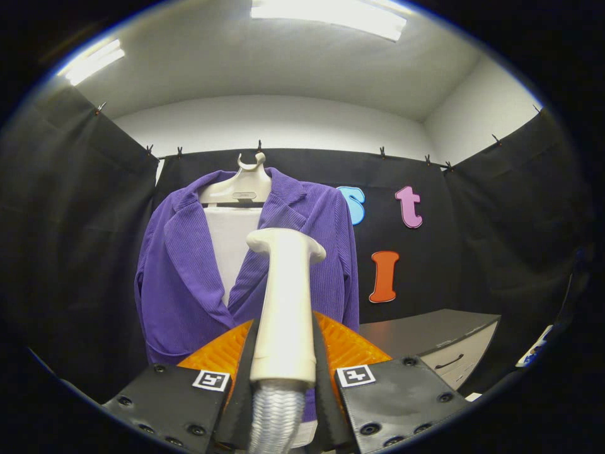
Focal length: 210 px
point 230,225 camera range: 0.375 m
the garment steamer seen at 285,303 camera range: 0.115 m
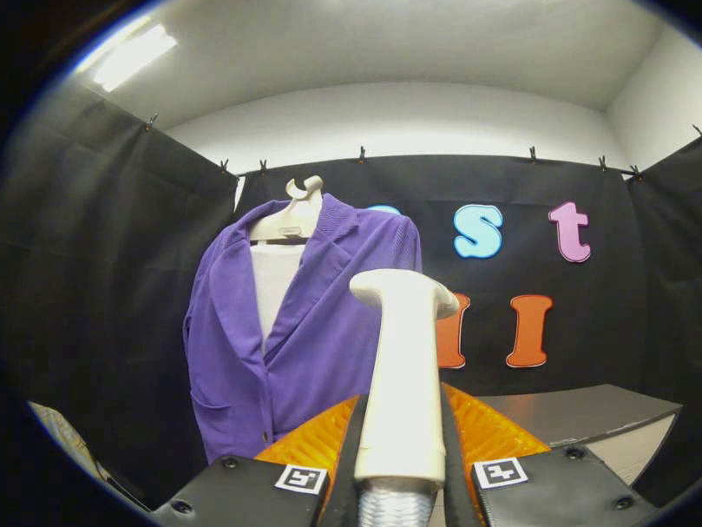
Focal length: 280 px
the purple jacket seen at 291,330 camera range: 0.417 m
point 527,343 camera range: 0.866 m
